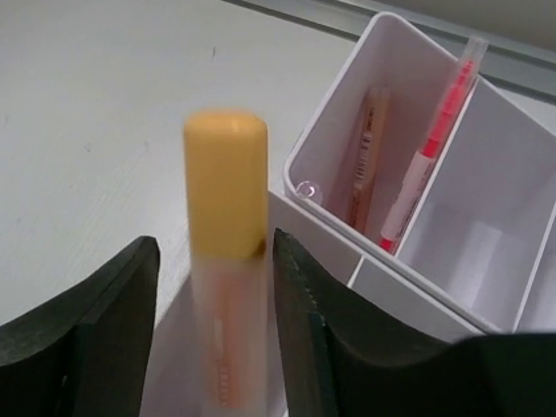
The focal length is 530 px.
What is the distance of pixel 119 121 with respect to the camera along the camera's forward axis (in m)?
0.363

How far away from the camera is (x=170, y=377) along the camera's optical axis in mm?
183

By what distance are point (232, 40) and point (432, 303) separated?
0.269 meters

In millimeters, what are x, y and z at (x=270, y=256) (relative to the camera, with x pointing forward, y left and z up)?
(158, 2, -14)

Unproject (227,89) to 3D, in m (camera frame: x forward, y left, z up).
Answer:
(0.372, 0.037, 0.086)

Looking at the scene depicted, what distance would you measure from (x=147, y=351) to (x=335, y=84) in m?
0.126

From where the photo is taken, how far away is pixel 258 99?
367mm

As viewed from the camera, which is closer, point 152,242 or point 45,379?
point 45,379

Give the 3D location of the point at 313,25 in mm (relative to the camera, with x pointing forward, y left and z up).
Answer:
(425, -29, 150)

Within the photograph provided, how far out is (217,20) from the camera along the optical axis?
1.319ft

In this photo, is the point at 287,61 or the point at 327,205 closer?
the point at 327,205

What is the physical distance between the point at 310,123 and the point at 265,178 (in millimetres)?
67

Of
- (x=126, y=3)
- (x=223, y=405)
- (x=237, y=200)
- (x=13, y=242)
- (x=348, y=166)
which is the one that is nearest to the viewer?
(x=237, y=200)

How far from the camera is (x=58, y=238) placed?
0.325 metres

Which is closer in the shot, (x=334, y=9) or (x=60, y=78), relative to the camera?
(x=60, y=78)

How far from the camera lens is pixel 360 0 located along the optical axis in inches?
16.94

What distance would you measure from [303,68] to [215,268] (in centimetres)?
27.0

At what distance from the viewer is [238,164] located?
12.6cm

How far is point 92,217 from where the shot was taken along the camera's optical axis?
13.01 inches

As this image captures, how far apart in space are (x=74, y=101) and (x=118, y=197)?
0.092 m

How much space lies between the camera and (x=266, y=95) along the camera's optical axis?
369mm

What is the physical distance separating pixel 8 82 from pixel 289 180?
11.77 inches

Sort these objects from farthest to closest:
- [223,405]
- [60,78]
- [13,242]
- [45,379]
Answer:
[60,78] > [13,242] > [223,405] > [45,379]
